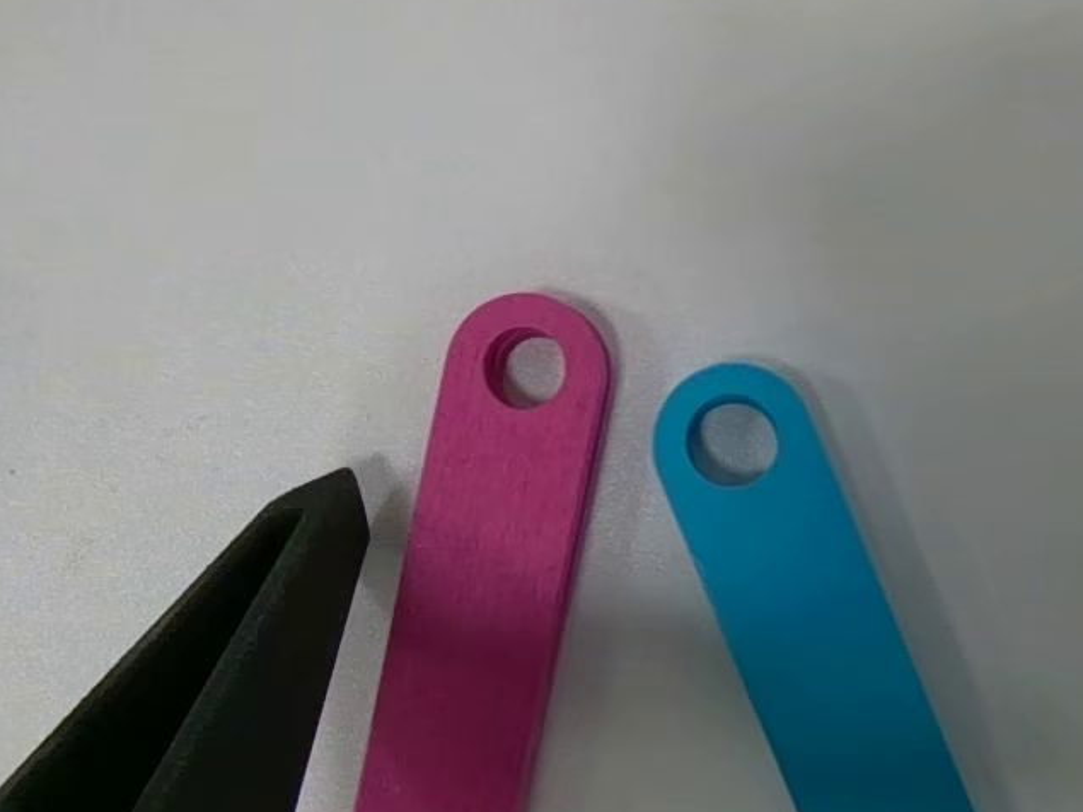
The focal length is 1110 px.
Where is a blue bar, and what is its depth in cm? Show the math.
Position in the image: (858, 739)
Endpoints: (791, 796), (944, 733)
Size in pixels = sqrt((944 - 791)^2 + (796 - 733)^2) = 165 px
Real size: about 1.8 cm
Distance from the camera = focal length * real size / size in pixels = 1110 * 1.8 / 165 = 12.1 cm
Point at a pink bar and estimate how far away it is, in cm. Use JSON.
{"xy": [466, 724], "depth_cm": 12.3}
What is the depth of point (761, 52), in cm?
13.0
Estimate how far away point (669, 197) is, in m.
0.130
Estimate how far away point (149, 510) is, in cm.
13.1
